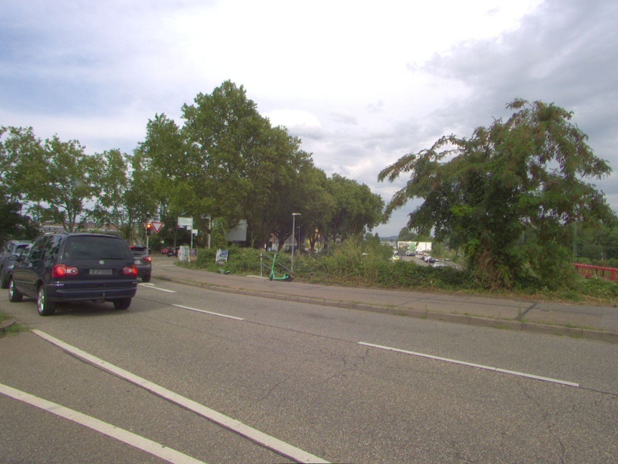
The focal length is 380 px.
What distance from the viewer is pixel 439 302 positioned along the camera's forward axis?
10.2 metres

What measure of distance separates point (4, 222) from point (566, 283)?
5492 cm

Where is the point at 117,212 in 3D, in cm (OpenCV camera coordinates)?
(-3137, -313, 6262)

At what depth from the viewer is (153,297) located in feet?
36.9

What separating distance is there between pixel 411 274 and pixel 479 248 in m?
2.70

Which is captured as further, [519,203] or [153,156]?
[153,156]

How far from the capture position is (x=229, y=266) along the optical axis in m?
21.0

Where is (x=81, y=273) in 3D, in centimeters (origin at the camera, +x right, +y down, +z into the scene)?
(-465, 82, 778)

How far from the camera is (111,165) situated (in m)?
61.8

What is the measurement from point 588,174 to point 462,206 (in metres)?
3.84

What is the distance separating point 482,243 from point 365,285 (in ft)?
14.0

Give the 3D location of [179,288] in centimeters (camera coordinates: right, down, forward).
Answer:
(-496, 207, 1453)

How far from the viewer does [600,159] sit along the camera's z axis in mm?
9987

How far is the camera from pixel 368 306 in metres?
9.85

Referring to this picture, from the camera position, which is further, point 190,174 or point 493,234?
point 190,174

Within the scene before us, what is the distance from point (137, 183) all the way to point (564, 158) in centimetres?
6319

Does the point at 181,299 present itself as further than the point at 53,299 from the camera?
Yes

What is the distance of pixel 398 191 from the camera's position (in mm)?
12772

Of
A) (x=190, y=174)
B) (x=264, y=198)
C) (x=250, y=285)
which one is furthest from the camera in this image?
(x=264, y=198)

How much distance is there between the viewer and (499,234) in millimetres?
11611

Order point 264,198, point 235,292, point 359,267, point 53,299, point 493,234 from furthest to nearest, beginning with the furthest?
1. point 264,198
2. point 359,267
3. point 235,292
4. point 493,234
5. point 53,299

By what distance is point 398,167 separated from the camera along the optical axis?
13.9 m

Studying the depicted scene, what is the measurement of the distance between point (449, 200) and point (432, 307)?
14.7ft
